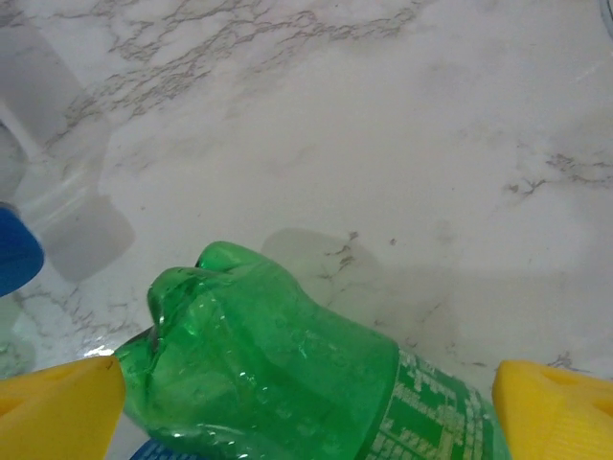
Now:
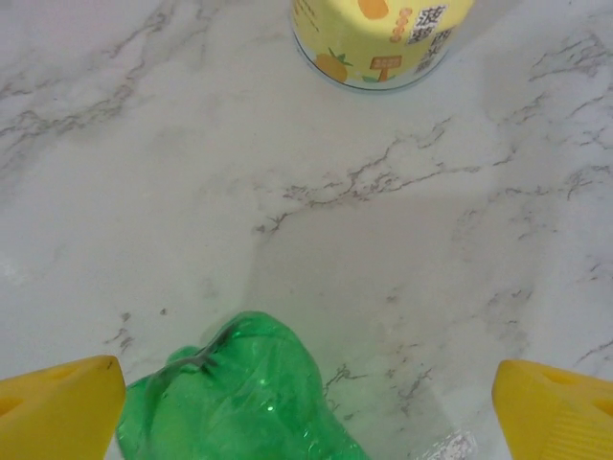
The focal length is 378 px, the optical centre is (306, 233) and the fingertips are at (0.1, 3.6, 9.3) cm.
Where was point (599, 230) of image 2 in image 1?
out of view
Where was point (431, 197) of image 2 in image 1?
out of view
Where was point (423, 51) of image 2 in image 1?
out of view
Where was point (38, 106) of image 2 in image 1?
[319, 9]
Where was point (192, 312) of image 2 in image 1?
[422, 250]
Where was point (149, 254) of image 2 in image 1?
[394, 181]
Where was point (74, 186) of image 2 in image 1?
[334, 94]
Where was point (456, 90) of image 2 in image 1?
out of view
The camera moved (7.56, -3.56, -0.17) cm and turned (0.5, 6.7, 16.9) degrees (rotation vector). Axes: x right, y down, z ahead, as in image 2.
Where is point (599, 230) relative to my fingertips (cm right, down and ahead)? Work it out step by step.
In image 1: out of view, so can't triangulate
Depth ≈ 16.1 cm
Right of the camera = (x − centre x) × depth / focal length = (599 − 306) × 16.1 / 378 = 12.5 cm
Down from the camera = (y − centre y) × depth / focal length = (230 − 233) × 16.1 / 378 = -0.1 cm
From the fingertips = (right, down, depth) − fingertips = (12.5, -0.1, 16.1) − (0.1, 3.6, 9.3) = (12.4, -3.7, 6.8) cm
Between the fingers? no
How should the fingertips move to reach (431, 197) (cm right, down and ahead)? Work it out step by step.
In image 1: out of view, so can't triangulate
Depth ≈ 16.2 cm
Right of the camera = (x − centre x) × depth / focal length = (431 − 306) × 16.2 / 378 = 5.4 cm
Down from the camera = (y − centre y) × depth / focal length = (197 − 233) × 16.2 / 378 = -1.5 cm
From the fingertips = (right, down, depth) − fingertips = (5.4, -1.5, 16.2) − (0.1, 3.6, 9.3) = (5.3, -5.1, 6.9) cm
Between the fingers? no
